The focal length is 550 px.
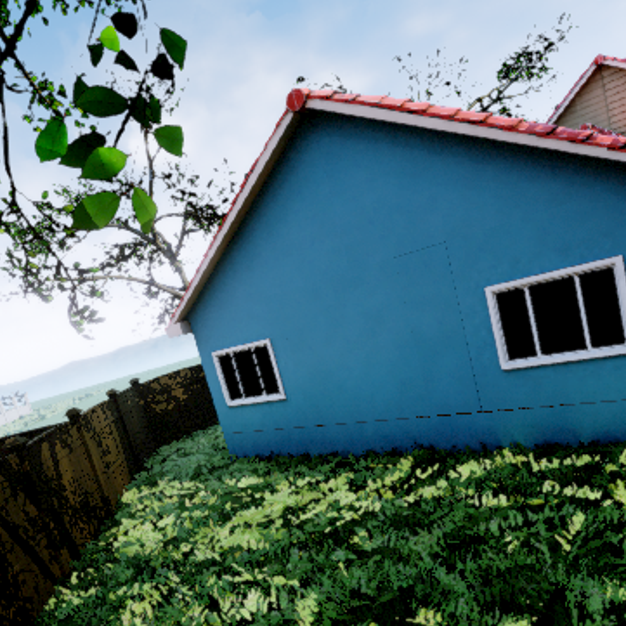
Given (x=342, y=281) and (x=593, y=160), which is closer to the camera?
(x=593, y=160)

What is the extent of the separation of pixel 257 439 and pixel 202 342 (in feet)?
9.16

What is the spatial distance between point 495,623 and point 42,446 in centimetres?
805

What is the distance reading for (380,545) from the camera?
6.94 m

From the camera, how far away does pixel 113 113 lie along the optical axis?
142 cm

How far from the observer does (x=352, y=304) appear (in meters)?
11.0

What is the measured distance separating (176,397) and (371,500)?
1156 cm

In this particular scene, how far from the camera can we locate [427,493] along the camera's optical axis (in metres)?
8.29

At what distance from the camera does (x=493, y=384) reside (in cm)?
949

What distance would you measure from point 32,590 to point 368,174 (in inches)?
340

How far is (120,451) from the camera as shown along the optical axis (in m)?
13.9

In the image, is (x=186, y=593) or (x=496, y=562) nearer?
(x=496, y=562)

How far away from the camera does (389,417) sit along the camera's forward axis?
10.9 meters

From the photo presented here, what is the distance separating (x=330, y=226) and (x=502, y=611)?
748 cm

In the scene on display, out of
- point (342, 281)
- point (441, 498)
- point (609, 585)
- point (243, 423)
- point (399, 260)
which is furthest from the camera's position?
point (243, 423)

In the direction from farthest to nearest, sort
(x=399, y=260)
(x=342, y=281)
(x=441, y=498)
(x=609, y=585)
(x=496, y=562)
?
(x=342, y=281), (x=399, y=260), (x=441, y=498), (x=496, y=562), (x=609, y=585)

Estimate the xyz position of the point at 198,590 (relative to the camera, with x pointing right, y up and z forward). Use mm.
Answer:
(-1489, -3589, 6675)

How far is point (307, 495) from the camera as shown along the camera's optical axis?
9547 millimetres

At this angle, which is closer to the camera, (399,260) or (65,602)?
(65,602)

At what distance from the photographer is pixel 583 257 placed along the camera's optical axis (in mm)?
8406

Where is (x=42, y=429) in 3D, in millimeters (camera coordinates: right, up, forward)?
(-5754, -2491, 11441)

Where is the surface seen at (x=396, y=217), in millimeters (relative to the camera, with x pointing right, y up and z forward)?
(1440, 1587, 10126)

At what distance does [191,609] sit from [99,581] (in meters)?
2.35
